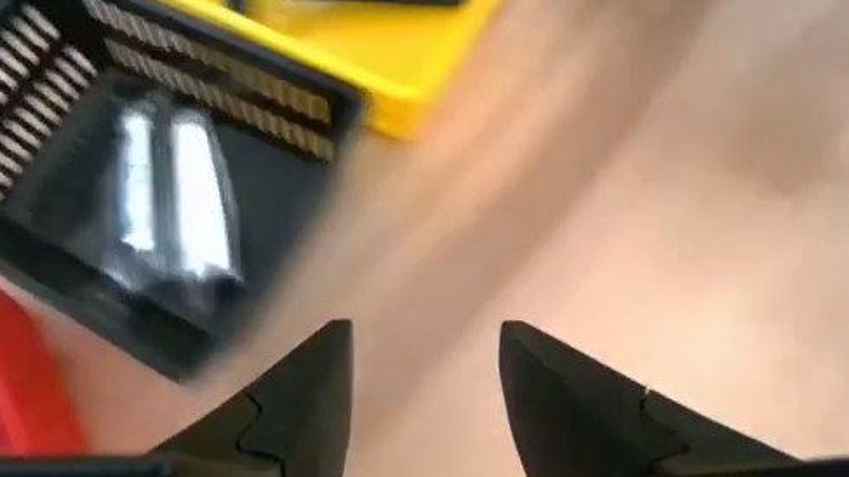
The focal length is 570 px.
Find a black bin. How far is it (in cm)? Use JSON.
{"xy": [4, 110], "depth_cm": 23.0}
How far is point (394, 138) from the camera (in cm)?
24.4
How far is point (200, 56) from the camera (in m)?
0.22
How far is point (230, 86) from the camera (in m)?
0.23
